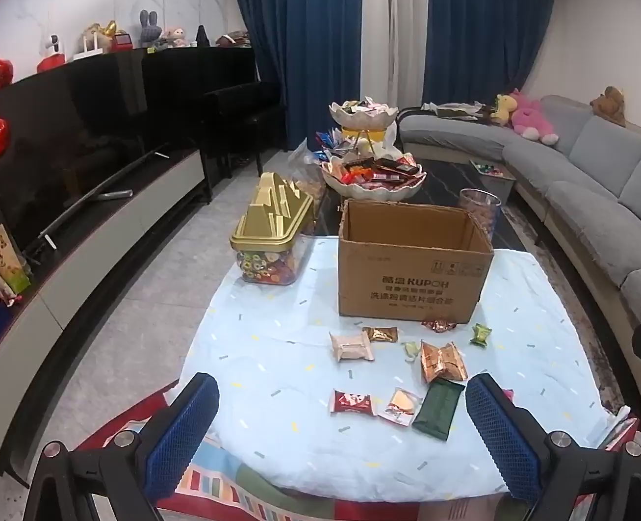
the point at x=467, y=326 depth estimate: 47.4 centimeters
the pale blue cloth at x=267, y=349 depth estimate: 46.2 centimeters
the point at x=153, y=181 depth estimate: 133.4 centimeters
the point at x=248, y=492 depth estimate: 28.1 centimeters
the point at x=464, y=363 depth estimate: 40.6 centimeters
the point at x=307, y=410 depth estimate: 37.3 centimeters
